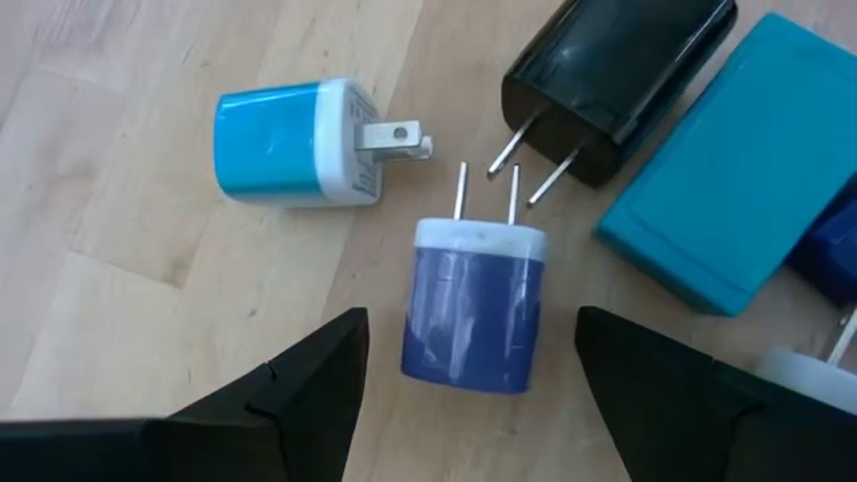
Hey, is the blue charger near (304, 141) off to the left of your fingertips? Yes.
If the blue charger near (304, 141) marks the destination, how far should the teal charger near (710, 218) travel left/right, up/down and forward/back as the camera sees it? (Unit: centimetres) left: 9.0, up: 1.8, forward: 0.7
Which horizontal direction in the frame leads the blue charger near (304, 141) to the black plug near (596, 79)? right
Moving the teal charger near (710, 218) toward the black plug near (596, 79): up or down, as seen in the picture? up
